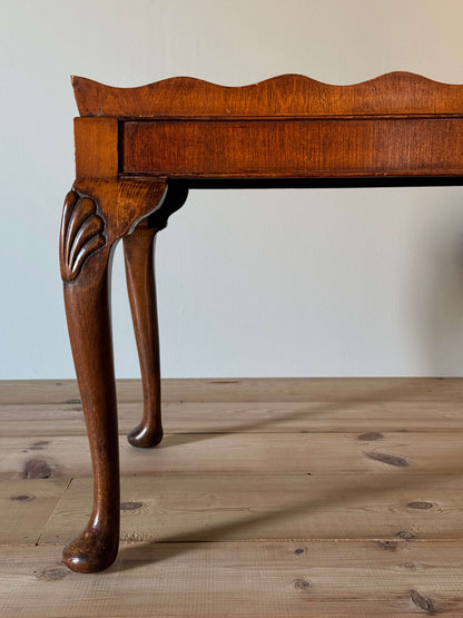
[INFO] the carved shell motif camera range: 967 millimetres.
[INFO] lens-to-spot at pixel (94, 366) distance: 979 millimetres.
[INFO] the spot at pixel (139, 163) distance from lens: 973 millimetres.
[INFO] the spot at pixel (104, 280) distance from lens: 974 millimetres.
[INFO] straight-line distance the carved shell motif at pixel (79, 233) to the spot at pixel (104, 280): 50 millimetres.
